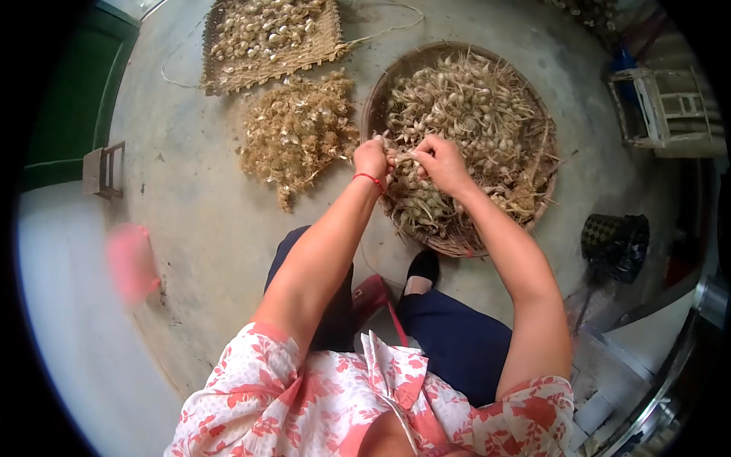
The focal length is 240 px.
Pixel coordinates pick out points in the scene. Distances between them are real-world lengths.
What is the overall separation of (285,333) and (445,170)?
0.310m

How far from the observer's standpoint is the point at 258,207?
592mm

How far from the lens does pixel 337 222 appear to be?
1.082ft

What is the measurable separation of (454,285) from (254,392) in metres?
0.638

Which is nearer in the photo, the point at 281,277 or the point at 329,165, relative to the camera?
the point at 281,277

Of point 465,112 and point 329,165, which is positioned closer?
point 465,112

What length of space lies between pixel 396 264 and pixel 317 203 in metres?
0.263

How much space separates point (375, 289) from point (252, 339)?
31.8cm

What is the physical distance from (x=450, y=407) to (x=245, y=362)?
21.3 centimetres

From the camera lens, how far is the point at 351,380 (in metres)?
0.211

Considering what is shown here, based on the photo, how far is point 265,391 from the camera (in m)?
0.145

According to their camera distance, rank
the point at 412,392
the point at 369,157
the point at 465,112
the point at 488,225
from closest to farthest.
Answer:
the point at 412,392 → the point at 488,225 → the point at 369,157 → the point at 465,112

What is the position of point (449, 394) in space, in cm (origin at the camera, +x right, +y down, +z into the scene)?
(8.4, 19.8, 21.3)

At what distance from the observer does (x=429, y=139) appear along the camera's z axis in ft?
1.190

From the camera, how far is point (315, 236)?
12.45 inches

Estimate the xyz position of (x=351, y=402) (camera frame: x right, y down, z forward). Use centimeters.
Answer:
(-2.5, 17.1, 17.9)

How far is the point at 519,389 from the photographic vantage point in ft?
0.545

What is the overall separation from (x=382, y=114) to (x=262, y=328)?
52.5 cm

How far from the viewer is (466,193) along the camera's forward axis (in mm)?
338

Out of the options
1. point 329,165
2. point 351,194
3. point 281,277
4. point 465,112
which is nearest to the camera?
point 281,277

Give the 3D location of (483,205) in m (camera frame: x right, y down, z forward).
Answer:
(0.157, -0.031, 0.324)

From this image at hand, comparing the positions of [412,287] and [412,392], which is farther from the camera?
[412,287]

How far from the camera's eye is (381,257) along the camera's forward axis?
2.049ft
